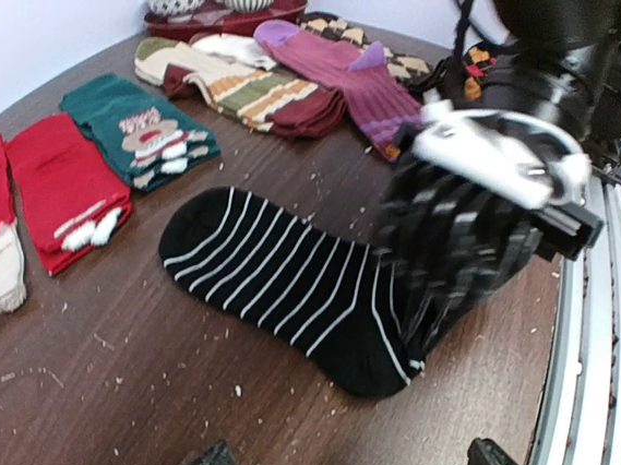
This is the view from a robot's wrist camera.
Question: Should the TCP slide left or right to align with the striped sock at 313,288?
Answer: Left

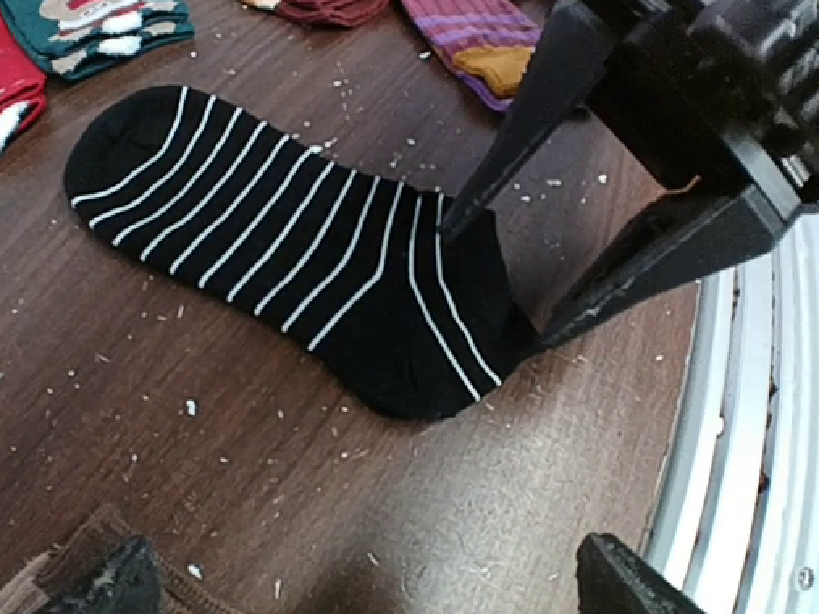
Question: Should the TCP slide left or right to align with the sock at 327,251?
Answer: Left

